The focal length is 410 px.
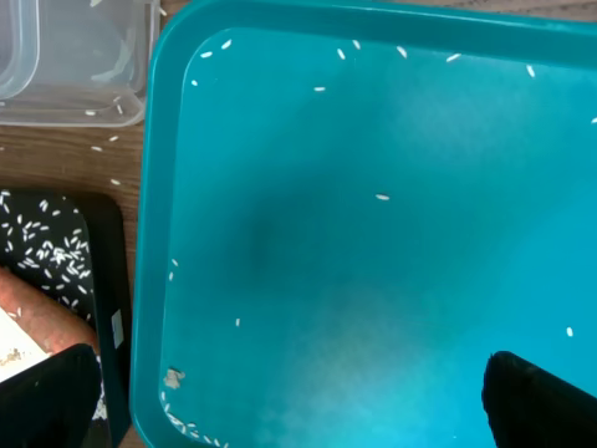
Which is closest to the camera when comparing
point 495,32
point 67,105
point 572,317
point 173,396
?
point 495,32

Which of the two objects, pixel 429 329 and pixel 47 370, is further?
pixel 429 329

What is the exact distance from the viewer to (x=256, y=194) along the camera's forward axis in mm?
238

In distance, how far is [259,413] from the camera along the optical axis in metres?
0.267

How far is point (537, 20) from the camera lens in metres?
0.185

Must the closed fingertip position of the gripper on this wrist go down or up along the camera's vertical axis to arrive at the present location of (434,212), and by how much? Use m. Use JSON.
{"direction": "up", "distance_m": 0.040}

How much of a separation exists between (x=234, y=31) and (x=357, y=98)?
78 millimetres

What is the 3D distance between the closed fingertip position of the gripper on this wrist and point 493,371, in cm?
4.7

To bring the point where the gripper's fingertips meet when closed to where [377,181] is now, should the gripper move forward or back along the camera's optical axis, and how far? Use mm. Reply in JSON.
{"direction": "forward", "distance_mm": 128}

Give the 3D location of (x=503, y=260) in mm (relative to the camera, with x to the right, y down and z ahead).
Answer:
(111, 20, 219)

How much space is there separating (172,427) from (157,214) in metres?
0.154

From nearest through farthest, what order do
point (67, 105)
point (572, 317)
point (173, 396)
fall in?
point (572, 317) < point (67, 105) < point (173, 396)

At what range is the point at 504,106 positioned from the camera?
20.5 centimetres

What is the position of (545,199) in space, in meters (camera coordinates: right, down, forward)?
(0.128, -0.013, 0.210)

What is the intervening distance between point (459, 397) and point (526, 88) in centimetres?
17.5

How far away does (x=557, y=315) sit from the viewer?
8.63 inches

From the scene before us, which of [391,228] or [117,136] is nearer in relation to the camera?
[391,228]

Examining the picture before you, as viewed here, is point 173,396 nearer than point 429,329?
No

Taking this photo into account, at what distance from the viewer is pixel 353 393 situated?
0.251 meters

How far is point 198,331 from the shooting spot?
0.263 meters

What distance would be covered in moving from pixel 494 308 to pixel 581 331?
0.153 ft

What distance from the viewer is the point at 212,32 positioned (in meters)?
0.224

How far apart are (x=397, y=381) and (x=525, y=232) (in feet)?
0.371

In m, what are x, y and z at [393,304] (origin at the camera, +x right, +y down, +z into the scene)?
(0.055, 0.047, 0.235)

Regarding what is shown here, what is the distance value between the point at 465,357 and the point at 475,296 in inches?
1.48

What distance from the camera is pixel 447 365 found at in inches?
9.28

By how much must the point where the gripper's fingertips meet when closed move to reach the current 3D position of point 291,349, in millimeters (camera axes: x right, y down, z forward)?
(-2, 44, 157)
